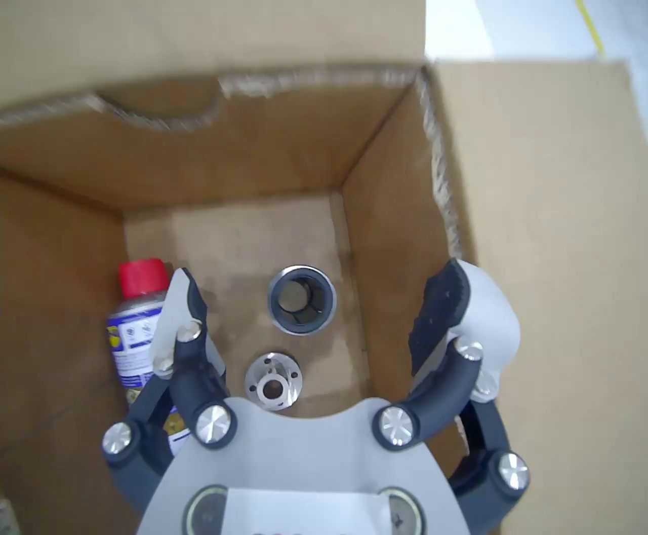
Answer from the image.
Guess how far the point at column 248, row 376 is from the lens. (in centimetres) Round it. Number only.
23
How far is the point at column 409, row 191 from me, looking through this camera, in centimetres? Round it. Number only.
13
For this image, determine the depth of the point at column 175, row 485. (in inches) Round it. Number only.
2
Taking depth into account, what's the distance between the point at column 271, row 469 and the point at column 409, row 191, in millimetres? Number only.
129
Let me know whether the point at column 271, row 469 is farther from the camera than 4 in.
no
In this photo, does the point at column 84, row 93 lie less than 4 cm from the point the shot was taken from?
no
